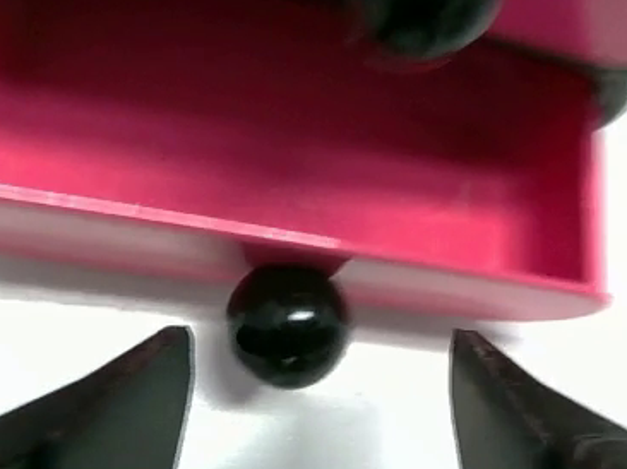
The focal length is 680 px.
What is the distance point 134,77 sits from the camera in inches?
7.60

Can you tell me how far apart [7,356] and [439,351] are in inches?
4.94

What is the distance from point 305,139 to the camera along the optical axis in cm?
20.8

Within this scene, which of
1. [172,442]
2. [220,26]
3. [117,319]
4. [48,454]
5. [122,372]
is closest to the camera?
[48,454]

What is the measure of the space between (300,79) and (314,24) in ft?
0.06

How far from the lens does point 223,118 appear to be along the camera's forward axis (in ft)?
0.66

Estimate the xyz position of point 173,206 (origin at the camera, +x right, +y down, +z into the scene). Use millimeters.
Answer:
(-39, -8, 192)

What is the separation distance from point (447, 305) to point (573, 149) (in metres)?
0.06

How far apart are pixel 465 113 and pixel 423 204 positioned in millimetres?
34

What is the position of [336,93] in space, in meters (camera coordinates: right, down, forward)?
(0.007, -0.044, 0.215)

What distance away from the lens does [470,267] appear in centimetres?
15.7

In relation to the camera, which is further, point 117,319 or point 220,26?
point 220,26

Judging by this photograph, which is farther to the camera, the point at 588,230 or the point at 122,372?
the point at 588,230

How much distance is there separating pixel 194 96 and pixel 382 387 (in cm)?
10.3

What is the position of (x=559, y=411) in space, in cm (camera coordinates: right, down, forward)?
(3.5, 2.5, 9.2)

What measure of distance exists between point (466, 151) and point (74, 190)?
122 millimetres

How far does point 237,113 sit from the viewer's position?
7.97 inches

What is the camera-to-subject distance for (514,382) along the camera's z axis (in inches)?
4.14

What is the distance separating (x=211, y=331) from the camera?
0.626ft

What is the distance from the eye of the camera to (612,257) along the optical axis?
0.814ft

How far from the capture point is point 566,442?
8.0cm

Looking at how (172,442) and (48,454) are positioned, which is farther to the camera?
(172,442)

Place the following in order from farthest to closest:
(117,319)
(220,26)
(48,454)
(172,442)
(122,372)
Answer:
(220,26) > (117,319) > (172,442) > (122,372) > (48,454)
